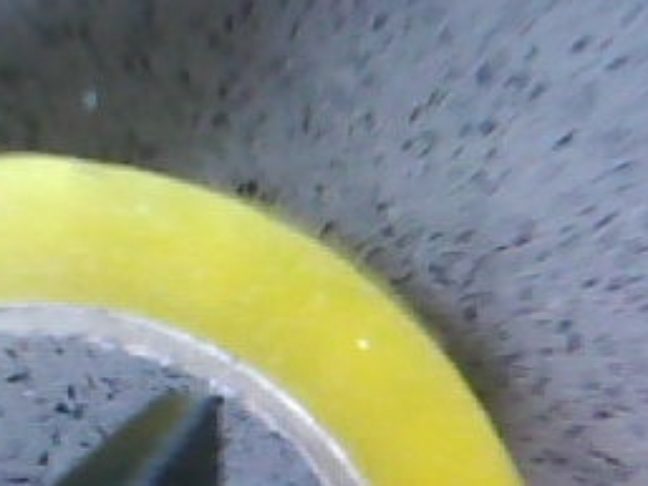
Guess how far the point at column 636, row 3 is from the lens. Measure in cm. 18
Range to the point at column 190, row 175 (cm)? 18
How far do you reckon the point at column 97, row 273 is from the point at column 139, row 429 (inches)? 1
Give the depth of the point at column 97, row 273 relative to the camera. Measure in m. 0.14
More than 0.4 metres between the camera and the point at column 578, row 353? no
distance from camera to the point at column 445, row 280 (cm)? 18
